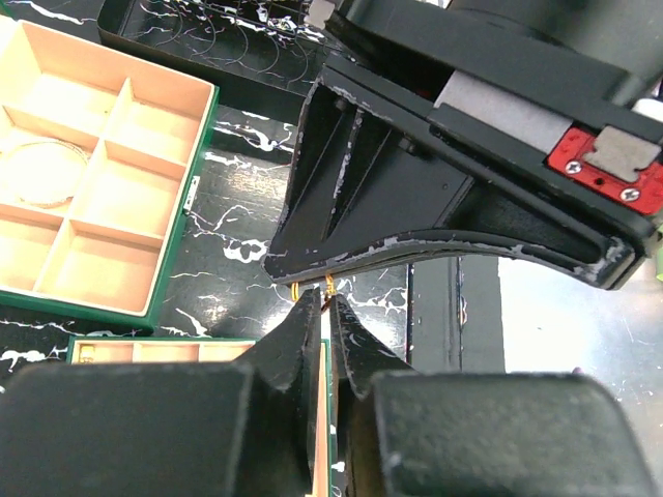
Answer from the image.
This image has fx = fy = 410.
> Is the gripper to the left of the tan compartmented tray near x=90, y=249 in the image?
No.
> Find the left/right offset of the small tray near x=256, y=49 relative to the tips of the gripper.
93mm left.
> Depth estimate for the small tray near x=256, y=49, please.
481mm.
